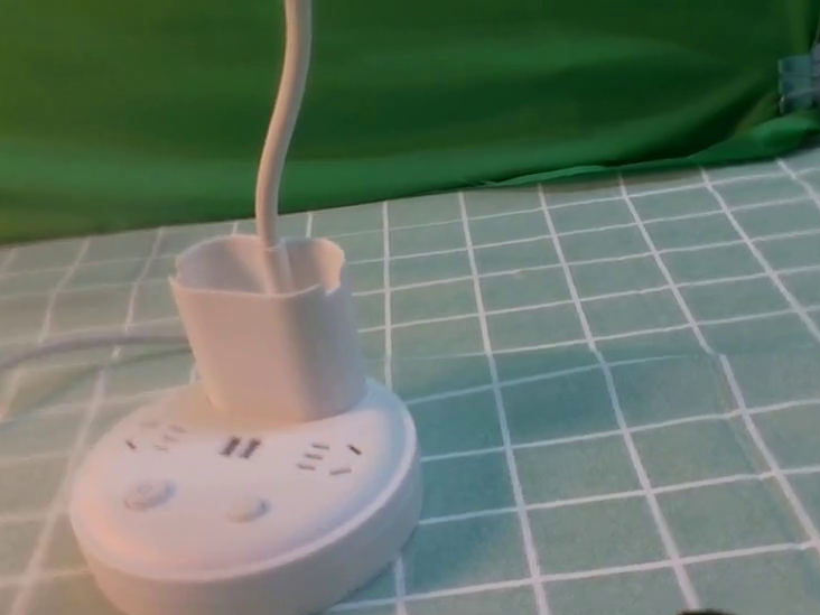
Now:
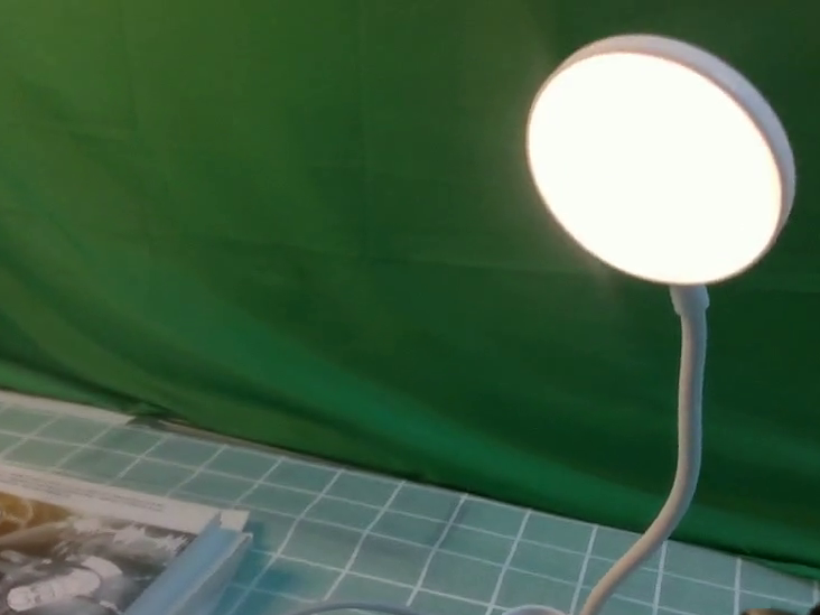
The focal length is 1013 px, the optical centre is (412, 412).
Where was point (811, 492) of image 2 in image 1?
[508, 94]
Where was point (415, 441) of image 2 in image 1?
[85, 188]
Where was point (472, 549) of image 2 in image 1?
hidden
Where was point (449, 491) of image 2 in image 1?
[143, 230]
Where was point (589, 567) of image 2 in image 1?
hidden
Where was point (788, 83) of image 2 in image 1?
out of view
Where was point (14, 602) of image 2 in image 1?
out of view
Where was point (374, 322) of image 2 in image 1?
out of view
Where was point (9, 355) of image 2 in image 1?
out of view
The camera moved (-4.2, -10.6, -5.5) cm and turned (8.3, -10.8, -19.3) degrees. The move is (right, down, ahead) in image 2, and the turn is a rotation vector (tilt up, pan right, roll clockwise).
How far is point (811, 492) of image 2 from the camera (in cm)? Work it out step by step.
Match in image 1: (508, 94)
Lens distortion: small
With the camera's turn undone = (508, 94) rotated by (-8.3, 10.8, 19.3) degrees = (775, 318)
Disparity in y = 318 - 492 = -174 px
Pixels from centre = 318 - 412 = -94 px
Depth = (focal length × move down - pixels from centre × move ahead) / disparity = (1013 × (-10.6) - (-94) × (-5.5)) / (-174) = (-10737.8 - 517) / (-174) = -11254.8 / (-174) = 64.7 cm
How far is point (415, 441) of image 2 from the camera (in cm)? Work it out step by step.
Match in image 1: (85, 188)
Lens distortion: small
With the camera's turn undone = (85, 188) rotated by (-8.3, 10.8, 19.3) degrees = (350, 283)
Disparity in y = 283 - 441 = -158 px
Pixels from centre = 283 - 412 = -129 px
Depth = (focal length × move down - pixels from centre × move ahead) / disparity = (1013 × (-10.6) - (-129) × (-5.5)) / (-158) = (-10737.8 - 709.5) / (-158) = -11447.3 / (-158) = 72.5 cm
